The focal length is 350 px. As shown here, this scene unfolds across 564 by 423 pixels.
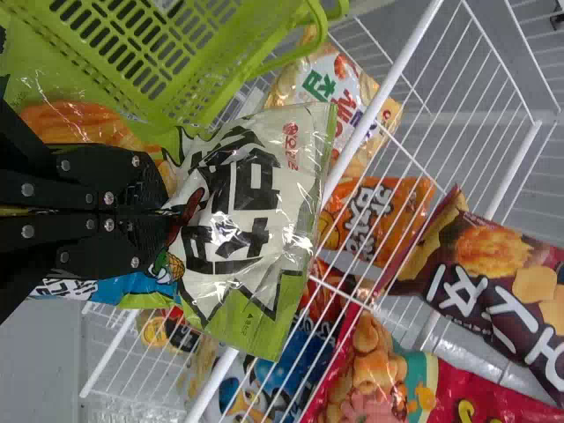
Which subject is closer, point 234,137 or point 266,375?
point 234,137

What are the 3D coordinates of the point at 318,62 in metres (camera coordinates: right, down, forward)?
(0.050, -0.227, 0.533)

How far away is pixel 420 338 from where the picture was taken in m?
0.44

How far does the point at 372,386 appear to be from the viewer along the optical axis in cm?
34.4

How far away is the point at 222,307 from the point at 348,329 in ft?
0.77

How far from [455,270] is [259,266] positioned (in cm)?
25.5

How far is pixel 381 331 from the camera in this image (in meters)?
0.37

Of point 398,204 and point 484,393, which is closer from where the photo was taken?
point 484,393

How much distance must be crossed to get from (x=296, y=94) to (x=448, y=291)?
35.3 cm

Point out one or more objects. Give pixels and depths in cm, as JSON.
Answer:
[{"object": "Gkobukchip bag", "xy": [287, 229], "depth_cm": 19.4}]

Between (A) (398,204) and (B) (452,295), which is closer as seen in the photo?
(B) (452,295)

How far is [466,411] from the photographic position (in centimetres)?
33.5

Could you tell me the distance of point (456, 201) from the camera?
0.40m

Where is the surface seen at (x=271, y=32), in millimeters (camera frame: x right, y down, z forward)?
(-16, -203, 395)

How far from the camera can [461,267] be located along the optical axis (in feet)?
1.17

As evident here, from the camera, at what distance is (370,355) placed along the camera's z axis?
1.165 feet

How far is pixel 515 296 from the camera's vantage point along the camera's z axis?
32.3cm

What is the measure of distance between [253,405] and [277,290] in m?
0.38
